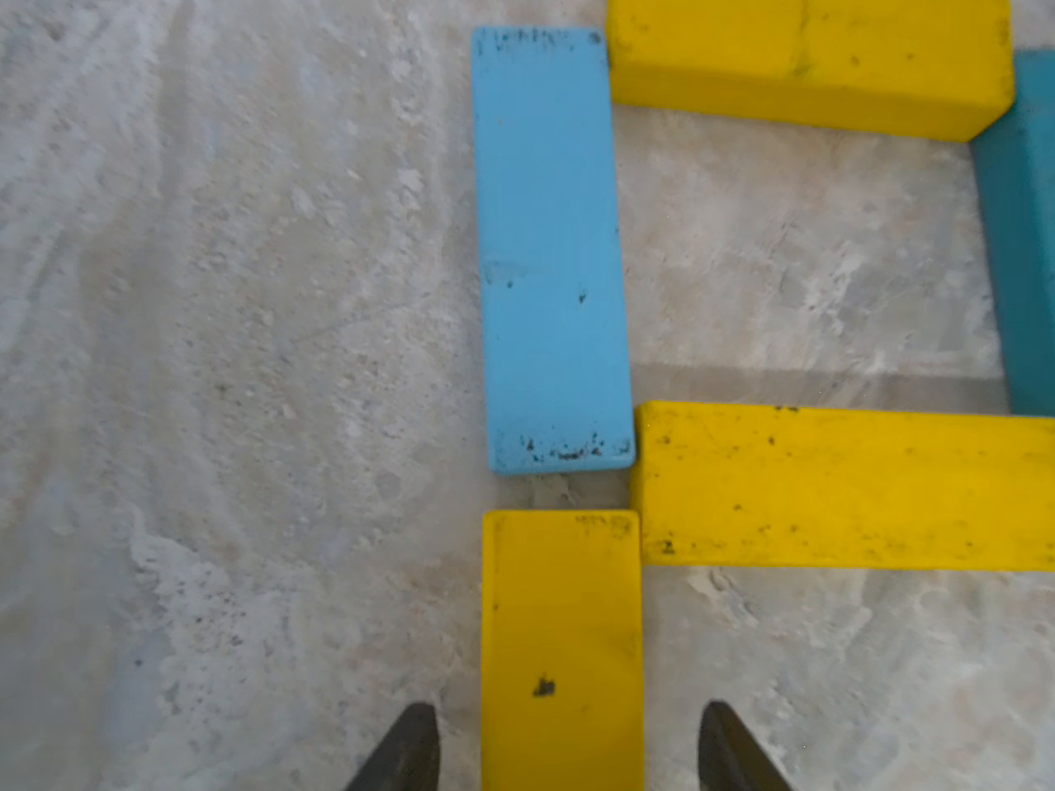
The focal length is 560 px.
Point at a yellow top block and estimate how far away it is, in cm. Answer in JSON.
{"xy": [743, 30], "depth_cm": 11.9}
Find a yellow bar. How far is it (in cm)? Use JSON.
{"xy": [561, 560], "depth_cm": 10.5}
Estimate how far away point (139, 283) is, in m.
0.117
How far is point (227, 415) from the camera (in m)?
0.116
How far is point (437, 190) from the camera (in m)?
0.125
